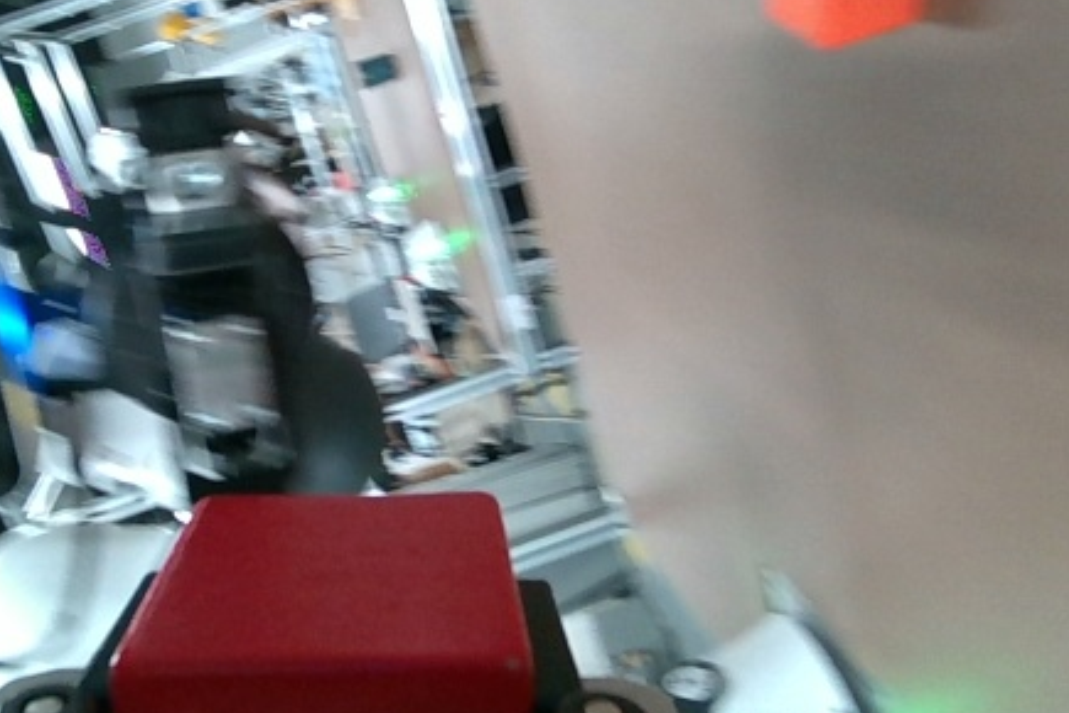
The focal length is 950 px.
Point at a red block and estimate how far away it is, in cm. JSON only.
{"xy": [325, 679], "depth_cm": 11.4}
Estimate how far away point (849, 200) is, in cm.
55.2
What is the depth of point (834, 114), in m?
0.536
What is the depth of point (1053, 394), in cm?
43.5
